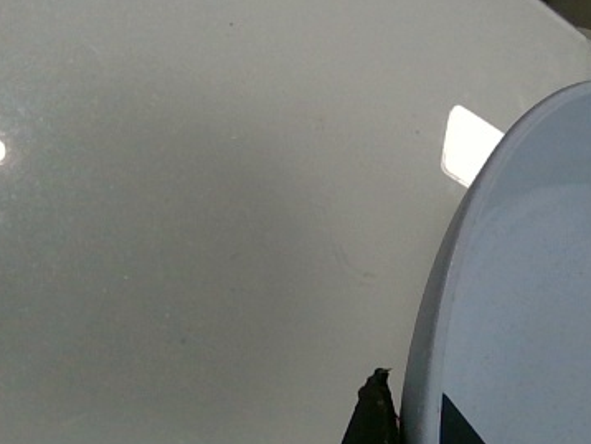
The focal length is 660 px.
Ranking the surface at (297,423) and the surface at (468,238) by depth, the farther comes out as the surface at (297,423).
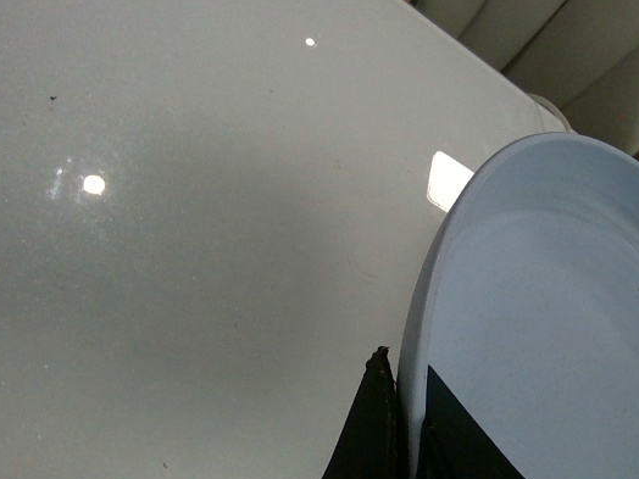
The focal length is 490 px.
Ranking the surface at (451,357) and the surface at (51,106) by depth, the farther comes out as the surface at (51,106).
